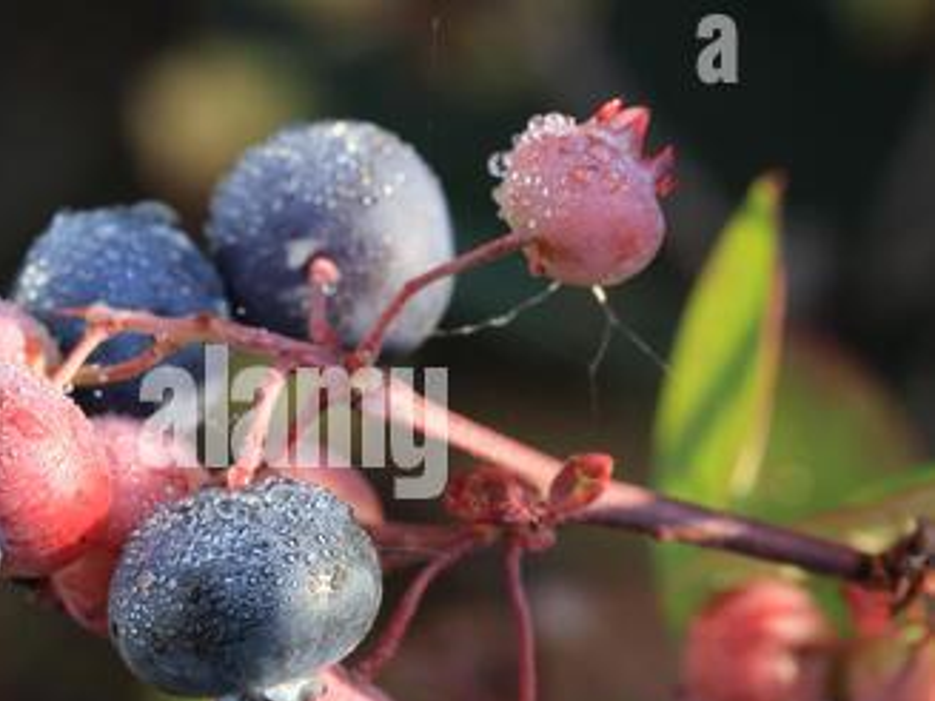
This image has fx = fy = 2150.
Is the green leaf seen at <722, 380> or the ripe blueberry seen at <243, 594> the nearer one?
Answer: ripe blueberry
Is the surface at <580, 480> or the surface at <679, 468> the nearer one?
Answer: surface at <580, 480>
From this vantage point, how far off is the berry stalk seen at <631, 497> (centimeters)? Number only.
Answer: 9
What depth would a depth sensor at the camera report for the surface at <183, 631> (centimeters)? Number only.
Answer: 8
